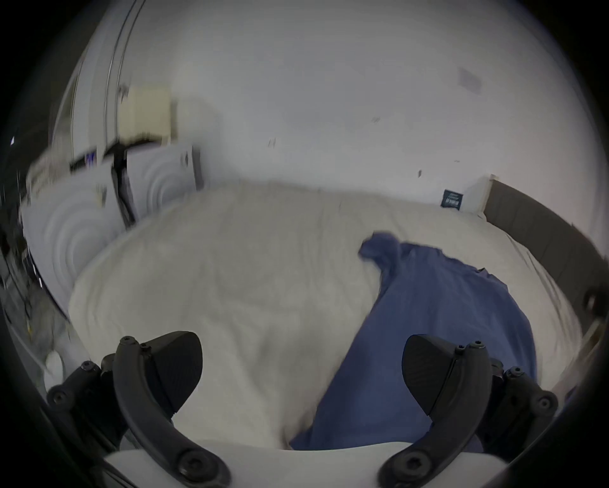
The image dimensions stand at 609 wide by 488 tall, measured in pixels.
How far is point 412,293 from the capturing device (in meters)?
0.34

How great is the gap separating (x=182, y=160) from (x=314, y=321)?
1.30m

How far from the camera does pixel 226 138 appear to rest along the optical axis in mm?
1077

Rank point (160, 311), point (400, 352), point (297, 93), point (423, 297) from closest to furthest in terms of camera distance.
point (400, 352)
point (160, 311)
point (423, 297)
point (297, 93)

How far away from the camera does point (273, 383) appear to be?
208mm

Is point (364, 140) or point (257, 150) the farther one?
point (257, 150)

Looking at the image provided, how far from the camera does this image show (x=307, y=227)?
1.921 feet

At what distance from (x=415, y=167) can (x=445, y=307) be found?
0.99 meters

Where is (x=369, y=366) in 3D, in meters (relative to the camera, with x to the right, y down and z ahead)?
(0.099, 0.186, 0.224)

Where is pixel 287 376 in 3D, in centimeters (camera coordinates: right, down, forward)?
(-2.6, 19.2, 21.9)

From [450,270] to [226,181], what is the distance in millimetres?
1283

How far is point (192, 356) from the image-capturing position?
66 millimetres

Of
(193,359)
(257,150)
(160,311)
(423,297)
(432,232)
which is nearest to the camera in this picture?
(193,359)

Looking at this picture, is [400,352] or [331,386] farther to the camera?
[400,352]

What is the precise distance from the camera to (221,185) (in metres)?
1.03

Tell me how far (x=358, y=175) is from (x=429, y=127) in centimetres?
59.0

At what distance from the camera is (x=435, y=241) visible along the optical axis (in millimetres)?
548

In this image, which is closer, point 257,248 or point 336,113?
point 257,248

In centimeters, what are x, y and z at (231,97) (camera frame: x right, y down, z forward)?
(-50.4, -101.9, 90.5)

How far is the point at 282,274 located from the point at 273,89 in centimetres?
114.9

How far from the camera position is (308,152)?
1.04m

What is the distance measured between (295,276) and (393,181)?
0.99 meters

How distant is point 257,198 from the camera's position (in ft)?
2.69
